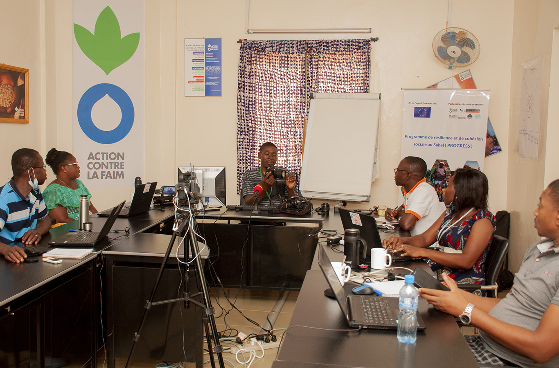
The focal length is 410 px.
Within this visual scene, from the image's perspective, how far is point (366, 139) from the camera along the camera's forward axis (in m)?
4.86

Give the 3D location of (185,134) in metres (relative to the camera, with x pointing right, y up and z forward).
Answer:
(-1.24, 0.65, 5.39)

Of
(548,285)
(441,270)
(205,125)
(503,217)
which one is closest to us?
(548,285)

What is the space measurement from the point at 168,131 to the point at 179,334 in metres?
3.43

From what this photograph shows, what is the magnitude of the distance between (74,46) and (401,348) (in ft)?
16.3

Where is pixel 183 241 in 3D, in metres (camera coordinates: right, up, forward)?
(-0.57, -0.34, 2.42)

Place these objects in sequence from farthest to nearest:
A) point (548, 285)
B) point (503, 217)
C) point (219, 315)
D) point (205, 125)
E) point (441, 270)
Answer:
point (205, 125)
point (503, 217)
point (219, 315)
point (441, 270)
point (548, 285)

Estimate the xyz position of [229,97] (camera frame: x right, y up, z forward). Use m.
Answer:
(-0.65, 1.13, 5.28)

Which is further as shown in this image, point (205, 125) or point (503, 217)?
point (205, 125)

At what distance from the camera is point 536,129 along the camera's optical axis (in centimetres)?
391

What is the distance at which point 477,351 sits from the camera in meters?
1.67

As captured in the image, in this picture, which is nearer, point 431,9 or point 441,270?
point 441,270

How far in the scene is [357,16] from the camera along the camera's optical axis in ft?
16.2

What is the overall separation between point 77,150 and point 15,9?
1.56m

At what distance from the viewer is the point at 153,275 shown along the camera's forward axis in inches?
99.4

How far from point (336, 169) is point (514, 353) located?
11.4 ft

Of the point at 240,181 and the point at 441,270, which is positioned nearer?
the point at 441,270

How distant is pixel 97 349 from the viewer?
8.21 ft

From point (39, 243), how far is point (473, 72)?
4.66 meters

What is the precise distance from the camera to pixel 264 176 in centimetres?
392

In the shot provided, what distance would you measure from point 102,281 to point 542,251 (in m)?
2.40

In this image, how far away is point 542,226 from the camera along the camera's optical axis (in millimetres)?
1508

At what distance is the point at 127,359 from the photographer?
2.73 meters
